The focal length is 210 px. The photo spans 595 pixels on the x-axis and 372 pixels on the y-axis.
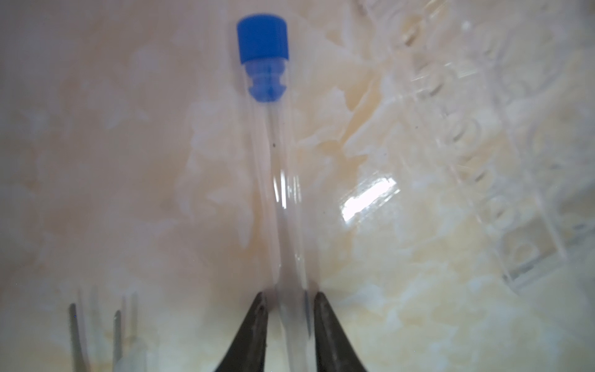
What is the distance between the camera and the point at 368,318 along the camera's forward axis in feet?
0.325

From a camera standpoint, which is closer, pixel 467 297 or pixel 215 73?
pixel 215 73

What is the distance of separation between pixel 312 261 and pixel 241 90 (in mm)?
70

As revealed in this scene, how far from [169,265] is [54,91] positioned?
0.073 m

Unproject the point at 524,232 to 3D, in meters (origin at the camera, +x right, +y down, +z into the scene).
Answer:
(0.100, 0.019, 0.089)

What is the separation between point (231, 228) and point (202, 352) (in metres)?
0.065

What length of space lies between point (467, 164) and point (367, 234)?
0.046 m

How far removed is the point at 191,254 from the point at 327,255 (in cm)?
5.9

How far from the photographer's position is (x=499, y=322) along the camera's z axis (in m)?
0.101

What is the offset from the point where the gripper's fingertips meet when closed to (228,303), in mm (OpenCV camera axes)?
(-28, 0, 2)

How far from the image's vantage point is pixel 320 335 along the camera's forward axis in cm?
7.6

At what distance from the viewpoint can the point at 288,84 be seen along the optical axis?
0.074 meters

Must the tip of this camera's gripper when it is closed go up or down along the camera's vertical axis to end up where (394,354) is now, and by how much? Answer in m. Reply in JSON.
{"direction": "down", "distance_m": 0.029}

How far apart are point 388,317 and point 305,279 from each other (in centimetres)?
4.5

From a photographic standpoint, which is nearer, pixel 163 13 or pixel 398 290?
pixel 163 13

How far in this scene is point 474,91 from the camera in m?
0.075

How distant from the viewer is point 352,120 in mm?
77

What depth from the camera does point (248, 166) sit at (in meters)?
0.081

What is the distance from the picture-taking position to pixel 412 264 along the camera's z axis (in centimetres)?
9.2

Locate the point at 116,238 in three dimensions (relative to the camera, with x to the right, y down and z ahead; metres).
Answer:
(-0.073, 0.021, 0.087)

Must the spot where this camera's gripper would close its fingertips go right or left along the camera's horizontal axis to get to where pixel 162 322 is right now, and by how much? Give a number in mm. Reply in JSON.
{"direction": "left", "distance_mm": 59}

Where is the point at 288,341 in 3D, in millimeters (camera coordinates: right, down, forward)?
(-1, 71, 101)

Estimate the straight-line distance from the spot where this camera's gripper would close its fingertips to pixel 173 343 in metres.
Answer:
0.060

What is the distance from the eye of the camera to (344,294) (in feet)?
0.314
